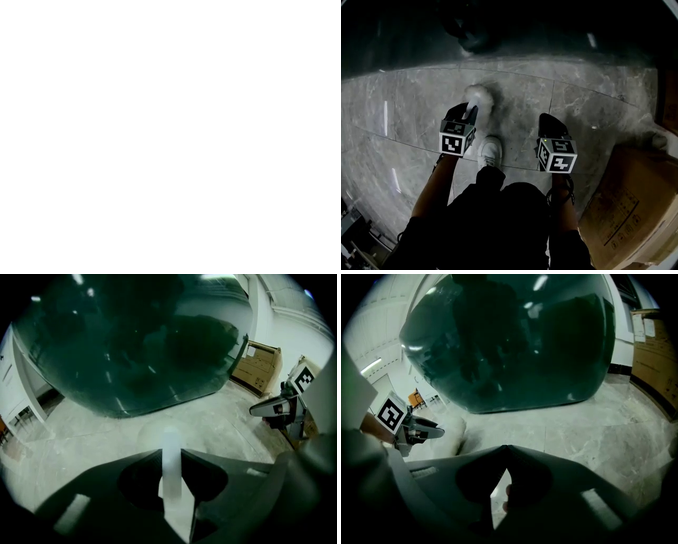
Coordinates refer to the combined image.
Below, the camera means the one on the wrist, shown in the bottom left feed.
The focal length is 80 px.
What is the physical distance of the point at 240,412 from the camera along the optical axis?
12.96 inches

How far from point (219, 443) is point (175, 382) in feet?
0.74

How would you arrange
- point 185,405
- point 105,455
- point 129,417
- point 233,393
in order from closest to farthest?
point 105,455
point 129,417
point 185,405
point 233,393

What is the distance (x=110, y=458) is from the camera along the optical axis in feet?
0.51

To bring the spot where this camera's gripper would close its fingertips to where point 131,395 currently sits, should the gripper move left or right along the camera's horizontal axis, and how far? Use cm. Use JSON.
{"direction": "left", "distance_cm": 10.5}

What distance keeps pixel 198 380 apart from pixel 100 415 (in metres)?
0.39

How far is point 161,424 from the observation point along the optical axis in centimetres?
25.4

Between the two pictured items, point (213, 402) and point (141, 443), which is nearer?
point (141, 443)

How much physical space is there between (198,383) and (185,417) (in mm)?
136

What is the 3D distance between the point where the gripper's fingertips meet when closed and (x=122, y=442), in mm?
167

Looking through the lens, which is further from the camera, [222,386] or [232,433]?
[222,386]

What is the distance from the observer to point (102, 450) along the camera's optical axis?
0.17 m

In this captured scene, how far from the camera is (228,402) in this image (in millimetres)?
394

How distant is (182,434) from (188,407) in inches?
5.48

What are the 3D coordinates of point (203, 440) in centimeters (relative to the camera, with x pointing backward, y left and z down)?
(-21.9, -10.1, 9.1)

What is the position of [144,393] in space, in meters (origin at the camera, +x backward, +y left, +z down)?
(-0.200, 0.067, -0.045)

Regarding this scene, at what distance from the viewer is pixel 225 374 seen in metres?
0.31

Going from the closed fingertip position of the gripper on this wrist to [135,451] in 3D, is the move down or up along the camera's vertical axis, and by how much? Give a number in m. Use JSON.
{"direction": "down", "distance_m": 0.054}

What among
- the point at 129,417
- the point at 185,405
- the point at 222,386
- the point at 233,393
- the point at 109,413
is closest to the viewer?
the point at 109,413

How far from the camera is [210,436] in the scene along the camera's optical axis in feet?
0.75

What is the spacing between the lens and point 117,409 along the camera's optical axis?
21.1 cm

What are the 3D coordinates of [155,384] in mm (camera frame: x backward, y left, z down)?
(-194, 34, -65)

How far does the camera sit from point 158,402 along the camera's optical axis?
0.837ft

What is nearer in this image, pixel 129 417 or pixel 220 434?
pixel 220 434

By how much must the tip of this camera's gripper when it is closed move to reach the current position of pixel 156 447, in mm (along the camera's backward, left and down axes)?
(-86, 42, 46)

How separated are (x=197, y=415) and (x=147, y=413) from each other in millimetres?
191

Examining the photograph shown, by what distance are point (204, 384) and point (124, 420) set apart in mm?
329
